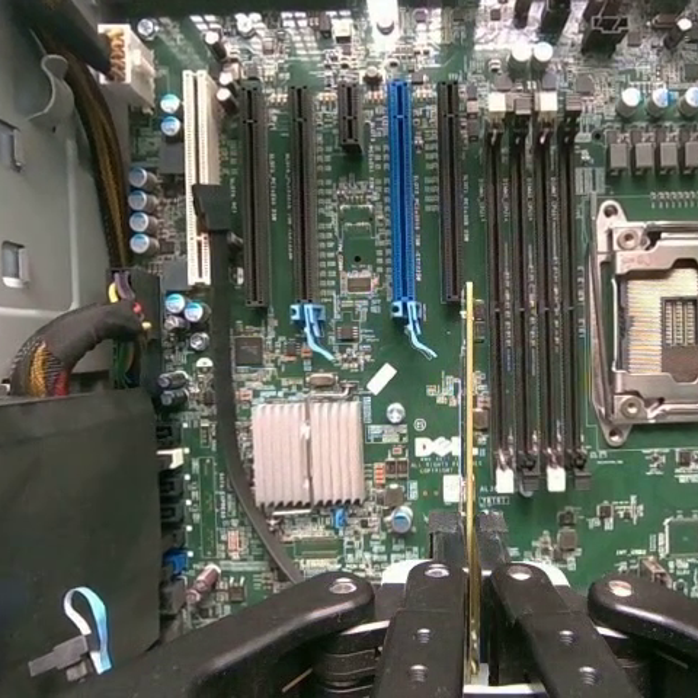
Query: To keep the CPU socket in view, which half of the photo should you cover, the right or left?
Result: left
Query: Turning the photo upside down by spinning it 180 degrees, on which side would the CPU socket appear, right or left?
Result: left
